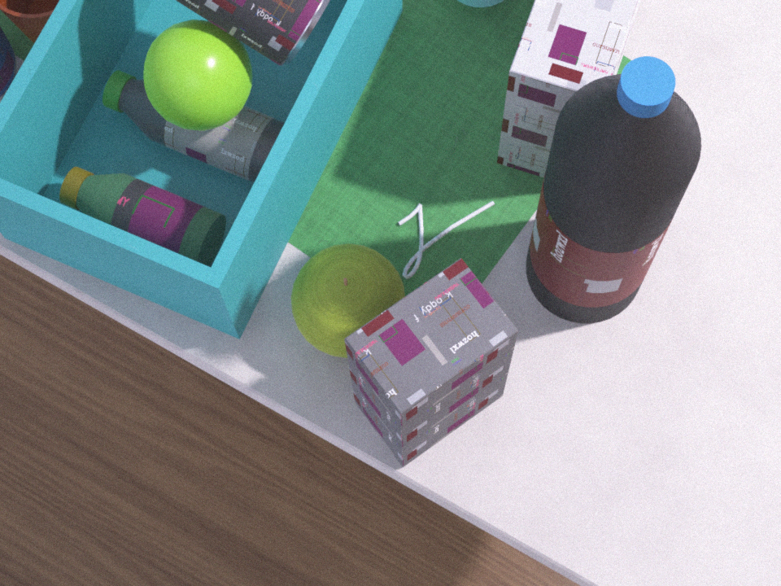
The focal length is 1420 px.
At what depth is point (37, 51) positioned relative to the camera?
39.50 inches

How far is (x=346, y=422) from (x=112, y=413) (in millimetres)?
942

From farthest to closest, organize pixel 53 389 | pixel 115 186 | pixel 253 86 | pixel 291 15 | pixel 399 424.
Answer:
pixel 53 389 > pixel 253 86 > pixel 115 186 > pixel 291 15 > pixel 399 424

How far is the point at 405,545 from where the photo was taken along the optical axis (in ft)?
6.076

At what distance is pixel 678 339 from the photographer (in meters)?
1.054

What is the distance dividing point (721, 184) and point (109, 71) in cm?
48.6

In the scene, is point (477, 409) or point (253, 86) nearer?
point (477, 409)

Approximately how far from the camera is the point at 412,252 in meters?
1.079

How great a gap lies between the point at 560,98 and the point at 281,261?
25.3cm

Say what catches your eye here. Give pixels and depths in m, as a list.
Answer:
- bottle [146, 212]: 1.038 m

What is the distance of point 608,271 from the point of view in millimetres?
946

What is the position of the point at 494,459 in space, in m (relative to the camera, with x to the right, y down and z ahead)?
(0.075, 0.120, 1.029)

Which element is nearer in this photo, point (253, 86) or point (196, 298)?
point (196, 298)

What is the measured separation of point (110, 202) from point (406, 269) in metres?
0.225

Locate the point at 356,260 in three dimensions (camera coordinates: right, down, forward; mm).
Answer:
(-24, -23, 1002)

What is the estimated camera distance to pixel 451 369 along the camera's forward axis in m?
0.877

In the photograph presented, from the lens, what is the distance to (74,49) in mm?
1044

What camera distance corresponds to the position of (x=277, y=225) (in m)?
1.030
